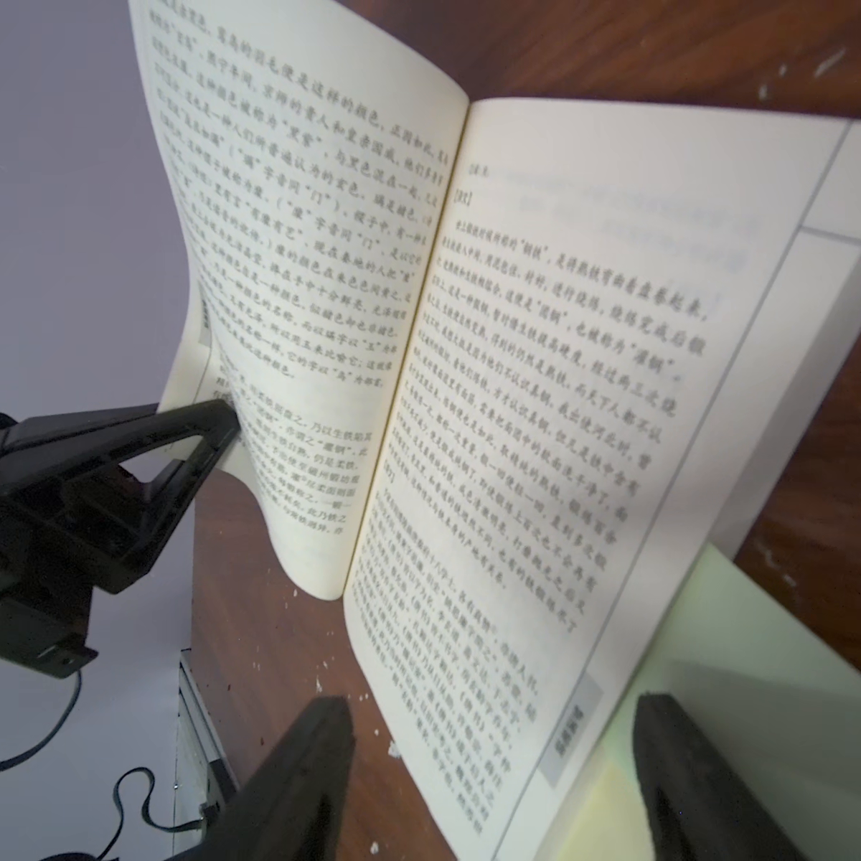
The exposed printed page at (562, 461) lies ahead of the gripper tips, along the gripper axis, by 4.6 centimeters.
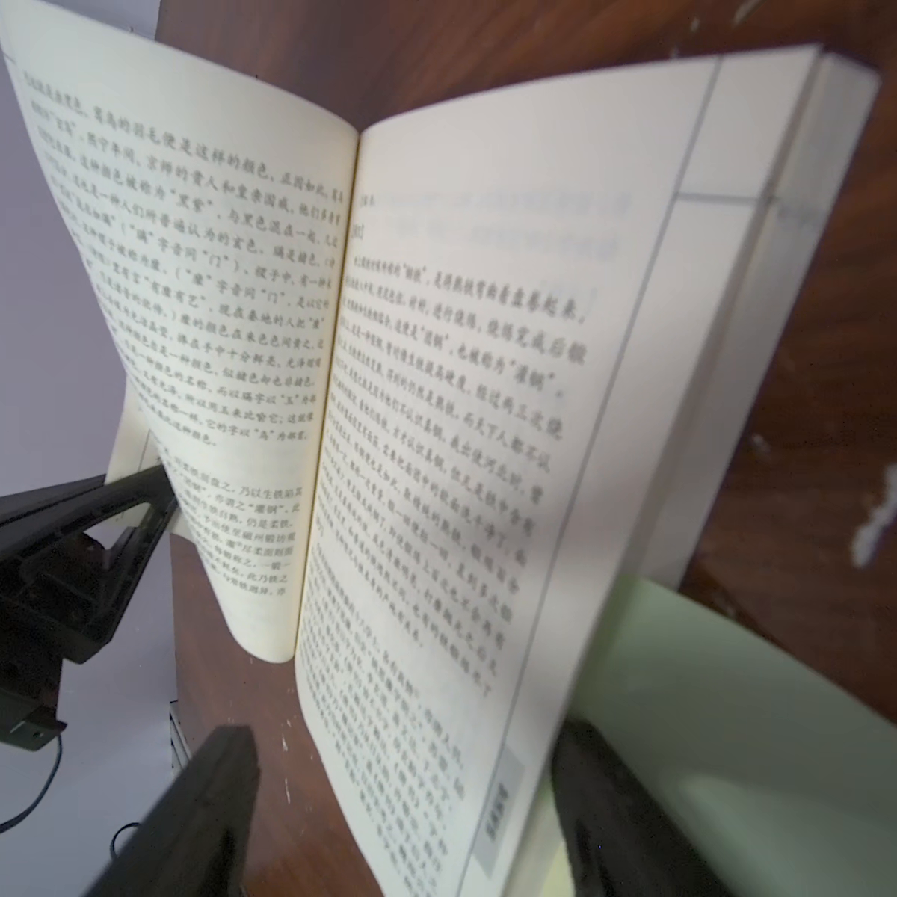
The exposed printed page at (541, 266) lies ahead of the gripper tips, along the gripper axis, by 3.9 centimeters.
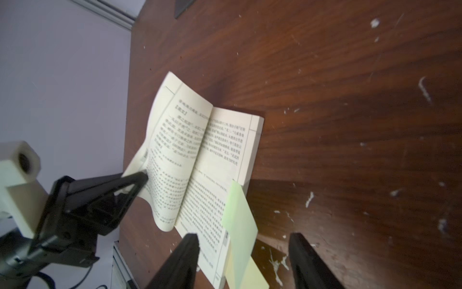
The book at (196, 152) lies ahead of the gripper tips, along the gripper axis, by 12.5 centimeters.
